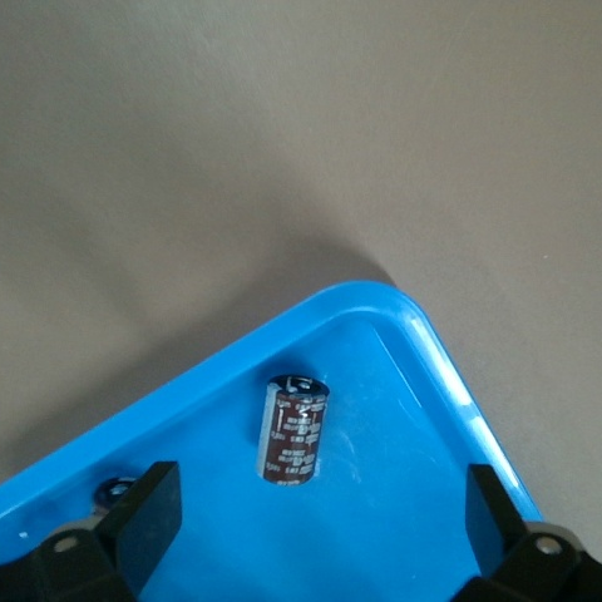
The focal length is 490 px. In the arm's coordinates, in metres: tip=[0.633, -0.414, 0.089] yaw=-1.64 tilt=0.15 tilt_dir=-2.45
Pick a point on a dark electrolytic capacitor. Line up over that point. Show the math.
Dark electrolytic capacitor: pixel (295, 398)
Where the gripper would land: (317, 414)
Offset right in the image ~ -0.010 m
Offset up in the image ~ 0.009 m
Image right, in the arm's axes = (cos(yaw), sin(yaw)) = (cos(-1.64), sin(-1.64)) = (-0.069, -0.998)
Image up, in the arm's axes = (-sin(yaw), cos(yaw)) = (0.998, -0.069)
Move = offset right * image right + offset up * image up = -0.010 * (-0.069, -0.998) + 0.009 * (0.998, -0.069) = (0.010, 0.009) m
Goal = tip + move = (0.633, -0.414) + (0.010, 0.009) = (0.643, -0.405) m
Length of the move = sqrt(0.010**2 + 0.009**2) = 0.013 m
Already lined up (within 0.02 m)? 0.013 < 0.02, so yes
